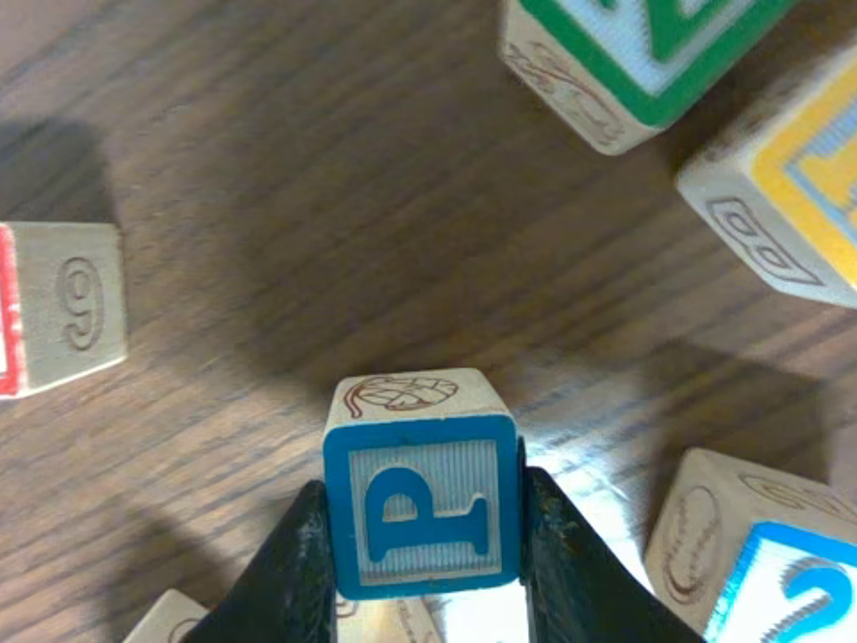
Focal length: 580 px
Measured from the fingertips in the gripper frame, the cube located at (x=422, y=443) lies 1 mm to the right, 17 mm up and 0 mm forward.
